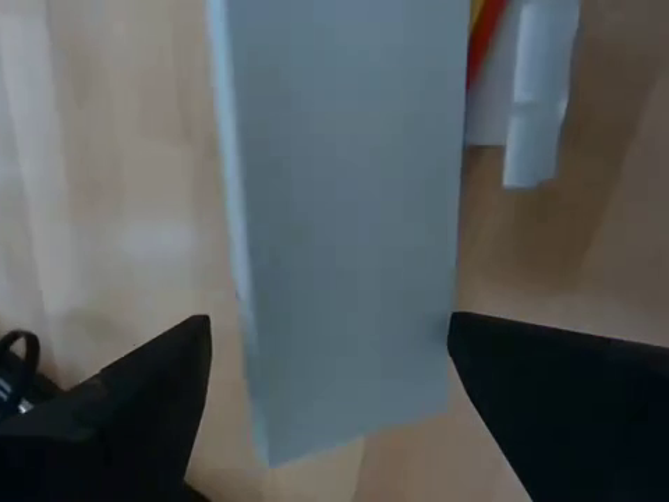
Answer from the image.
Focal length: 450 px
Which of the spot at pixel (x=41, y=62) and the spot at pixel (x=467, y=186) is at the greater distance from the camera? The spot at pixel (x=41, y=62) is farther.
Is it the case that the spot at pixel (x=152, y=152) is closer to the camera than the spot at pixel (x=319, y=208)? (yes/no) No
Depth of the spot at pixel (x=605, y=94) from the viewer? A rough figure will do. Estimated at 98 mm.
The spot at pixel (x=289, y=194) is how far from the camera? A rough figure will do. 79 mm.
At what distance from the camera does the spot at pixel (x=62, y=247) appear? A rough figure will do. It's 232 mm away.
